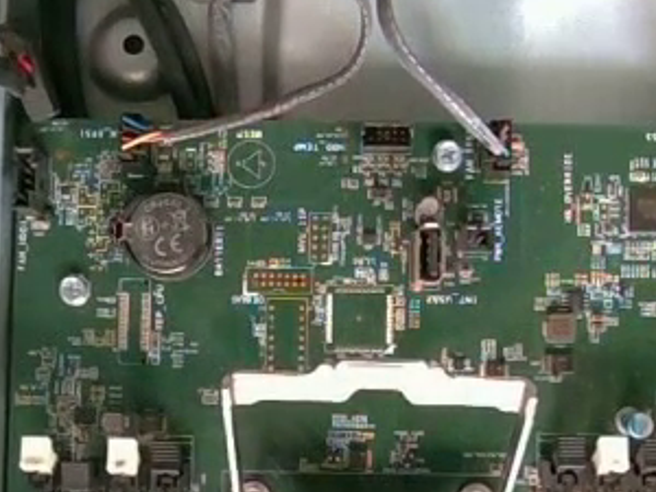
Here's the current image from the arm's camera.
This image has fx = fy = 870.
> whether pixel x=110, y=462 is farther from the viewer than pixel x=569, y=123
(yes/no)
No
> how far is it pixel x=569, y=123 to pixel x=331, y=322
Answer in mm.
87
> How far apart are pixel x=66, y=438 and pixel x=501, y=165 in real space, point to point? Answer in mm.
128
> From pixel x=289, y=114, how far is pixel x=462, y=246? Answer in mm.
62
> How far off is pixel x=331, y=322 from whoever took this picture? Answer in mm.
219
